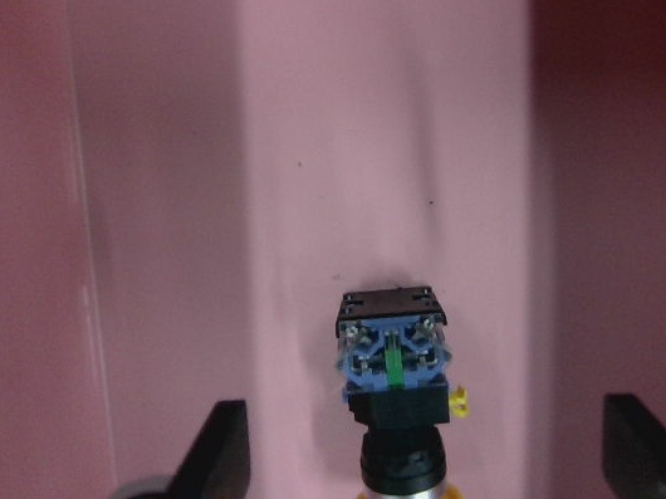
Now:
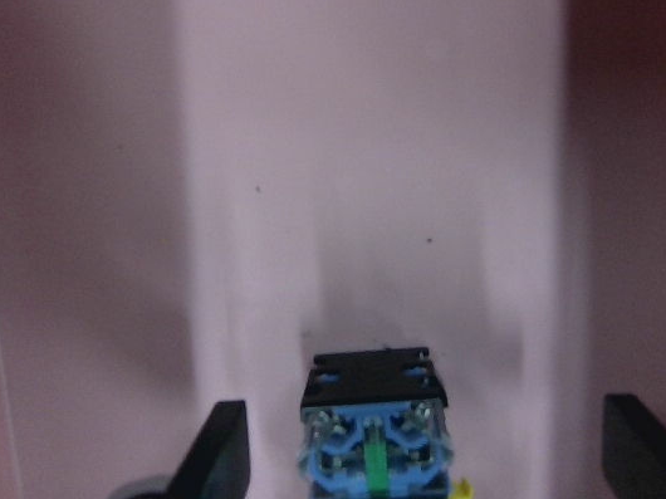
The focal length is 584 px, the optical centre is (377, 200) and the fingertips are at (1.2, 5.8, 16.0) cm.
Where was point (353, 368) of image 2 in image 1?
[375, 298]
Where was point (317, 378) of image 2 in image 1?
[347, 306]
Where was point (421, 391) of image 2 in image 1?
[427, 308]
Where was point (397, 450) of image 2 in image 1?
[410, 354]
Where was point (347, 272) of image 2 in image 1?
[368, 229]
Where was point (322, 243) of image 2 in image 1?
[349, 206]
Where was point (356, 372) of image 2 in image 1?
[377, 300]
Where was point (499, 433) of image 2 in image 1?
[487, 357]
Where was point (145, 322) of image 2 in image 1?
[212, 268]
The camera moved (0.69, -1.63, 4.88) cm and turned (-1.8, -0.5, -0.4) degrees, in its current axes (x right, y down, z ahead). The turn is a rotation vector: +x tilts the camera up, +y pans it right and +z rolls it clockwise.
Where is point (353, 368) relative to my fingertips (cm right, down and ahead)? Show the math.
In image 1: (375, 298)
Lens distortion: small
Corrected for the turn = (375, 298) rotated by (1.8, 0.5, 0.4) degrees = (379, 279)
Shift in y = 279 - 368 = -89 px
Pixels from centre = 279 - 200 = 79 px
Depth = (focal length * move down - pixels from centre * move ahead) / shift = (584 * (-1.63) - 79 * 4.88) / (-89) = (-951.92 - 385.52) / (-89) = -1337.44 / (-89) = 15.0 cm
Right of the camera = (x - centre x) * depth / focal length = (353 - 377) * 15.0 / 584 = -0.6 cm
Down from the camera = (y - centre y) * depth / focal length = (368 - 200) * 15.0 / 584 = 4.3 cm
Offset = (right, down, depth) - fingertips = (-0.6, 4.3, 15.0) - (1.2, 5.8, 16.0) = (-1.8, -1.5, -1.0) cm
Would closing now pinch that exact spot? maybe
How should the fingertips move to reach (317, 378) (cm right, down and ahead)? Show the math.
In image 1: (347, 306)
Lens distortion: small
Corrected for the turn = (347, 306) rotated by (1.8, 0.5, 0.4) degrees = (352, 287)
Shift in y = 287 - 378 = -91 px
Pixels from centre = 287 - 200 = 87 px
Depth = (focal length * move down - pixels from centre * move ahead) / shift = (584 * (-1.63) - 87 * 4.88) / (-91) = (-951.92 - 424.56) / (-91) = -1376.48 / (-91) = 15.1 cm
Right of the camera = (x - centre x) * depth / focal length = (317 - 377) * 15.1 / 584 = -1.6 cm
Down from the camera = (y - centre y) * depth / focal length = (378 - 200) * 15.1 / 584 = 4.6 cm
Offset = (right, down, depth) - fingertips = (-1.6, 4.6, 15.1) - (1.2, 5.8, 16.0) = (-2.8, -1.2, -0.9) cm
Would closing now pinch that exact spot? maybe
